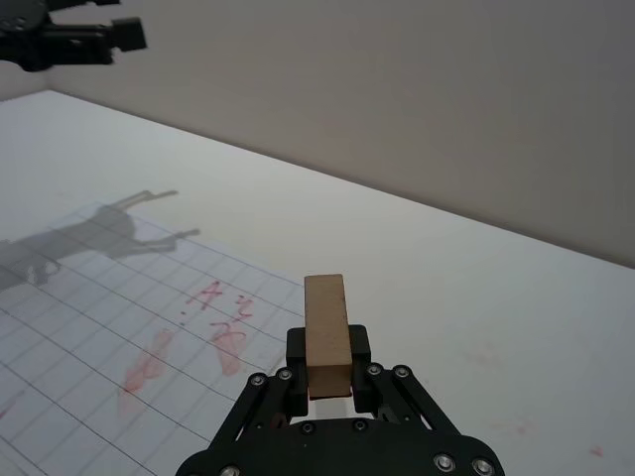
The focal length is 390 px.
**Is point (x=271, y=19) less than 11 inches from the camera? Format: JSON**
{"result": false}

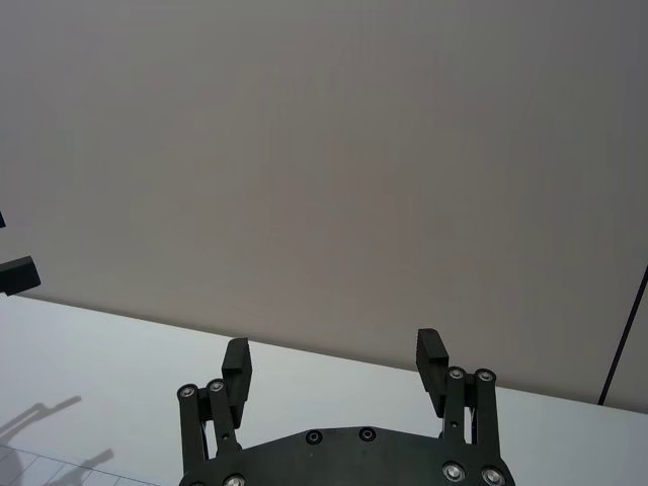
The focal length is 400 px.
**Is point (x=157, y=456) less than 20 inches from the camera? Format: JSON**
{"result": true}

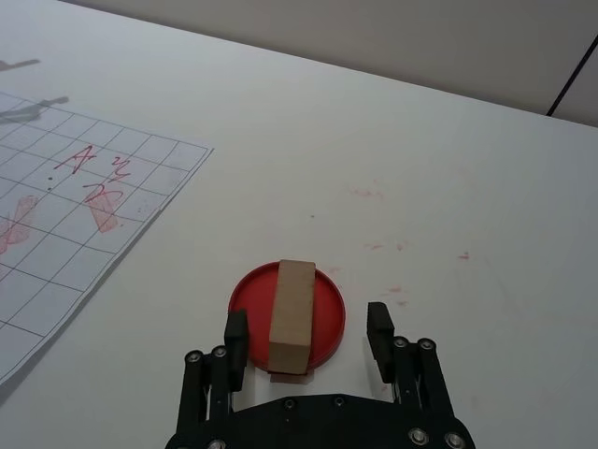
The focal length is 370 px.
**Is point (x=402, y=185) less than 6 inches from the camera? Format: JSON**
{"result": false}

